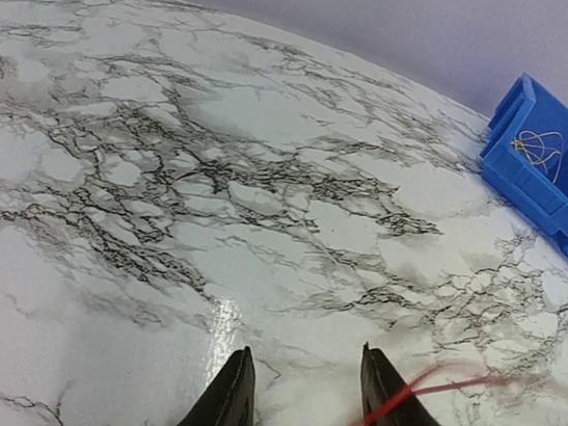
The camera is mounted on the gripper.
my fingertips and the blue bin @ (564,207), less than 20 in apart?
Yes

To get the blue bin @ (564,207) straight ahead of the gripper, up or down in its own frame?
Down

